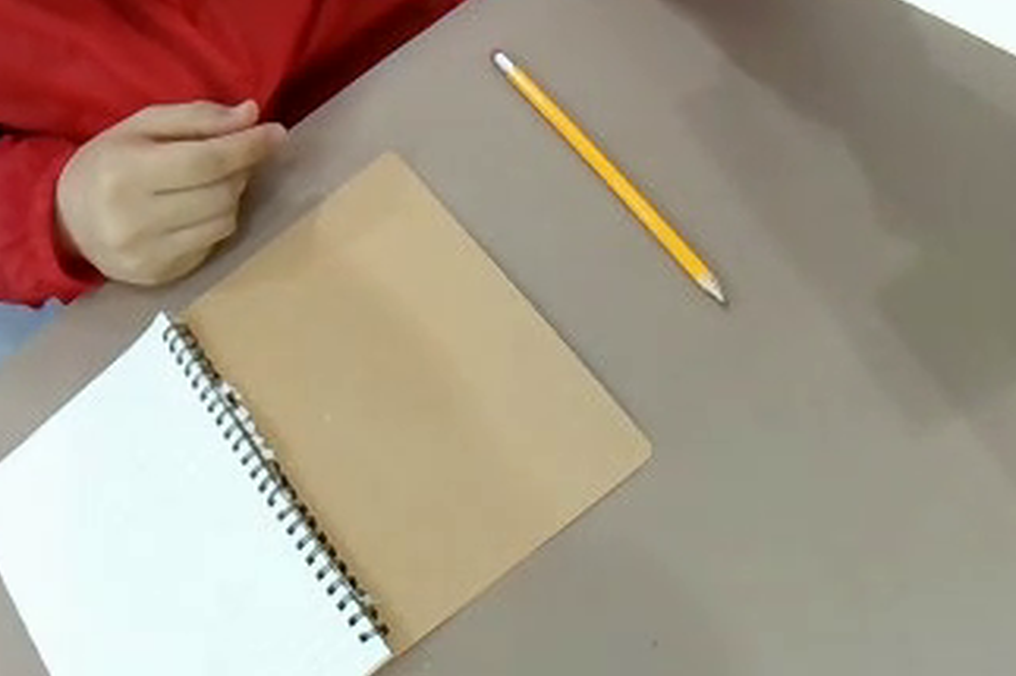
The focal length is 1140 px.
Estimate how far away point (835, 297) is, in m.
0.46
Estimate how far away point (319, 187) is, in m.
0.55
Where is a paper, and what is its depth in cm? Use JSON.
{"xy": [187, 633], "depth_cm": 48.4}
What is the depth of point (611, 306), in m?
0.49
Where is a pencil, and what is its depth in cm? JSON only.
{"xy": [608, 171], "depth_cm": 50.0}
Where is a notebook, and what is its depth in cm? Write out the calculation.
Pixel: (322, 460)
Endpoints: (47, 667), (523, 295)
Apparent span = sqrt((523 - 47)^2 + (667 - 295)^2) = 604 px
True span ≈ 28.0 cm
Distance = focal length * true span / apparent span = 1140 * 28.0 / 604 = 52.8 cm
